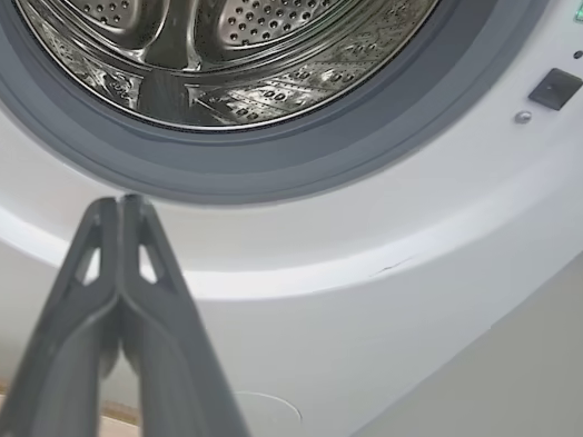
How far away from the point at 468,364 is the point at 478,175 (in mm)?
639

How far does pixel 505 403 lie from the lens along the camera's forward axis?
0.960 m

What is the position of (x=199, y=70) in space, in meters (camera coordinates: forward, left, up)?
(0.741, 0.122, 0.204)

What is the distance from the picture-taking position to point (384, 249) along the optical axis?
0.444 meters

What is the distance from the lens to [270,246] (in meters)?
0.436

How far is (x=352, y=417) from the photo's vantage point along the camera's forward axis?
57.9cm

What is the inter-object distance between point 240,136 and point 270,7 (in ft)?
1.082

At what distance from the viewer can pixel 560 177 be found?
0.402 metres

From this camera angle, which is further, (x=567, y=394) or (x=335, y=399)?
(x=567, y=394)

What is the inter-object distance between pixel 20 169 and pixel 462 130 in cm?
29.9

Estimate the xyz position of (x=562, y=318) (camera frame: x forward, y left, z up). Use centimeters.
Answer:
(124.7, -50.7, -19.0)

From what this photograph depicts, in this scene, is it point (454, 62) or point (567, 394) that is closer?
point (454, 62)

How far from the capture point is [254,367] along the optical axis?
1.664ft

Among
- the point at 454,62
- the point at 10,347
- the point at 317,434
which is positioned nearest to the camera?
the point at 454,62

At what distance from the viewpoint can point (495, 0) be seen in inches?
13.31

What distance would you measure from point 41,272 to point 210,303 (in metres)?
0.136

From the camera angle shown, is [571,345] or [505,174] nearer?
[505,174]

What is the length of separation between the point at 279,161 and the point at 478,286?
0.178m

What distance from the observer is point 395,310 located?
1.546 feet

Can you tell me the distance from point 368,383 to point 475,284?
0.144 metres

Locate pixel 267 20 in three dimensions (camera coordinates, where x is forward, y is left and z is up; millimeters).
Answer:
(719, 29, 259)

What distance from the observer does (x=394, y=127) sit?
0.382 metres

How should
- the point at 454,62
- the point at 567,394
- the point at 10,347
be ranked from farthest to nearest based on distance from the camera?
the point at 567,394, the point at 10,347, the point at 454,62
